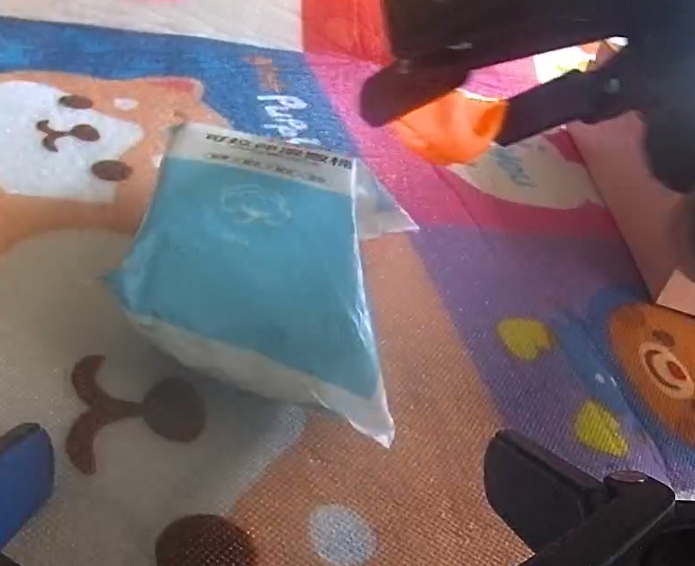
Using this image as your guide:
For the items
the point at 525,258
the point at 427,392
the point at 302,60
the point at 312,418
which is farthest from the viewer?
the point at 302,60

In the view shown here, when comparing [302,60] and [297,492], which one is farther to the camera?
[302,60]

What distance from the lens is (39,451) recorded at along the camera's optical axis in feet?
0.41

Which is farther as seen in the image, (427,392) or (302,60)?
(302,60)

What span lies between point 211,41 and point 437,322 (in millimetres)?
253

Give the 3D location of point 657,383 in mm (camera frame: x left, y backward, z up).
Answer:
(-118, -234, -38)

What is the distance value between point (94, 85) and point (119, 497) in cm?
23.3

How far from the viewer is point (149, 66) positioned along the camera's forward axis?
0.34 metres

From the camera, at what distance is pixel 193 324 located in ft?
0.50

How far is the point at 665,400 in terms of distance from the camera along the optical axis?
0.747 feet

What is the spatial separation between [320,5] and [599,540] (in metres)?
0.42

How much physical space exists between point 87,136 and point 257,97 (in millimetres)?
104

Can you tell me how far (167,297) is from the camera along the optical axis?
152 millimetres

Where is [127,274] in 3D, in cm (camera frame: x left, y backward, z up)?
(5.1, -15.1, 0.2)

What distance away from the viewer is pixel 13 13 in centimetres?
34.6

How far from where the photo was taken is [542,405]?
0.21 meters

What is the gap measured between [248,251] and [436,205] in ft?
0.49

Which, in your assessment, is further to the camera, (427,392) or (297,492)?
(427,392)

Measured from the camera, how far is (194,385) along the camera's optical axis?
0.18 metres

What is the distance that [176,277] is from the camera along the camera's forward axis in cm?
15.4

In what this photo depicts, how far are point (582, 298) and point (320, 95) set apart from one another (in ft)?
0.60

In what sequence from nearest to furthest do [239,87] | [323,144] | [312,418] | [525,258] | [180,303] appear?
[180,303] → [312,418] → [525,258] → [323,144] → [239,87]

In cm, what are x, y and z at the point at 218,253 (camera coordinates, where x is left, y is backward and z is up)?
(3.1, -15.8, 0.7)
